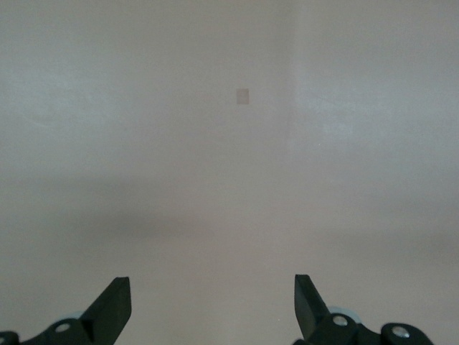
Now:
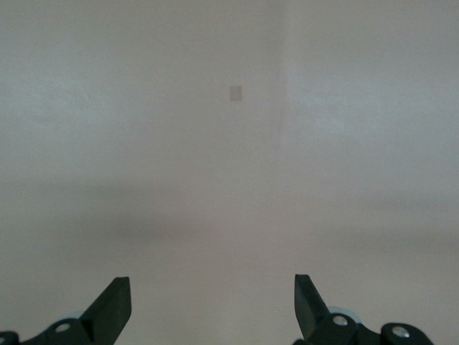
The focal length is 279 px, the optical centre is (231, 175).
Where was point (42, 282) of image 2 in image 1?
[40, 285]
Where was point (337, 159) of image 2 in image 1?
[344, 165]
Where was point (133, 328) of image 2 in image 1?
[132, 333]
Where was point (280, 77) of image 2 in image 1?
[289, 81]
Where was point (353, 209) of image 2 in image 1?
[359, 217]
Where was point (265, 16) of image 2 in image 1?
[275, 18]
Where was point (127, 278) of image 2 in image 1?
on the gripper
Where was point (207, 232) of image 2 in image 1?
[210, 237]
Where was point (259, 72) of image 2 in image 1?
[267, 76]
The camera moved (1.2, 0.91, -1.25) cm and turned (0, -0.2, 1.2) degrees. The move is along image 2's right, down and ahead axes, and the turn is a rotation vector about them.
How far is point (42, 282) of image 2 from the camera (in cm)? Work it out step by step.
Match in image 1: (40, 285)
Lens distortion: small
Corrected for the turn = (40, 285) rotated by (0, 0.2, -1.2) degrees = (44, 289)
Shift in y = 289 − 282 = 7 px, too small to triangulate
Estimated depth ≈ 58.3 cm
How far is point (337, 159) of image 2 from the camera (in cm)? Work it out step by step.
Match in image 1: (344, 165)
Lens distortion: small
Corrected for the turn = (344, 165) rotated by (0, 0.2, -1.2) degrees = (345, 163)
Shift in x = 345 − 337 = 8 px, too small to triangulate
Estimated depth ≈ 56.6 cm
